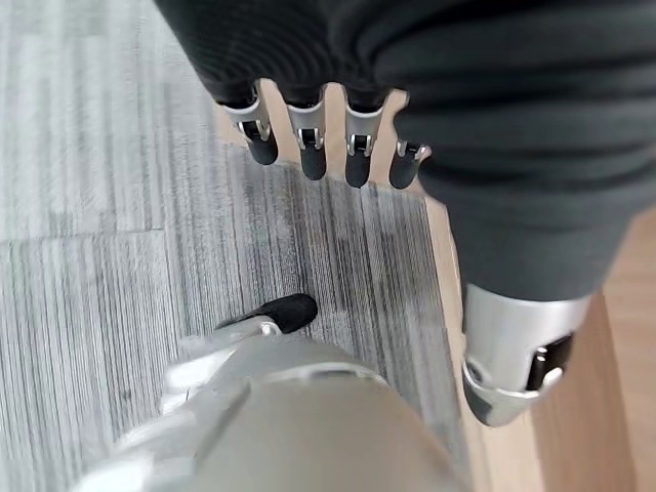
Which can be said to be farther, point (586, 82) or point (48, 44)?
point (48, 44)

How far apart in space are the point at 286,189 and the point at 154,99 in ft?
0.93

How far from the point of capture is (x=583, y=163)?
4.6 centimetres

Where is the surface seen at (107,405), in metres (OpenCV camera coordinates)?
(-0.375, 0.233, 0.527)

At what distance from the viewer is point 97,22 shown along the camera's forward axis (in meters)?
0.58

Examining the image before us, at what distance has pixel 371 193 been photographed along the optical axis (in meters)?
0.67

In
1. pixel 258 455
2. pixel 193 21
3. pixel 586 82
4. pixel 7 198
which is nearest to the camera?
pixel 586 82

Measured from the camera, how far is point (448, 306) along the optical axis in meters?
0.66

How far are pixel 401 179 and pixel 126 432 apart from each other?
612mm

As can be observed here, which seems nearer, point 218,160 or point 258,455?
point 258,455

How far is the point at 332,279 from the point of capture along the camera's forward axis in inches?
24.81

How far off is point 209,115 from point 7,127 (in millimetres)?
331

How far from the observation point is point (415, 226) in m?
0.68

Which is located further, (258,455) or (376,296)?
(376,296)

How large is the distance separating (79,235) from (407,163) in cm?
60.8

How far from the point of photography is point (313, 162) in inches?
7.31

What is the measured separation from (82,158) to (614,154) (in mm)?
720

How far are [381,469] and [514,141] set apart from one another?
10.9cm

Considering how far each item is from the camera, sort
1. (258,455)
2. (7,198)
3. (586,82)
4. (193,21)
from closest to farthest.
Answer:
(586,82), (193,21), (258,455), (7,198)

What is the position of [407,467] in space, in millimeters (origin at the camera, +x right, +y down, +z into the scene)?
(26, 73, 115)

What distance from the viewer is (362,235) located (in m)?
0.65

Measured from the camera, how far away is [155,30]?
59.9cm

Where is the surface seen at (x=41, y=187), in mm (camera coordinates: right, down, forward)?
(-497, -130, 540)
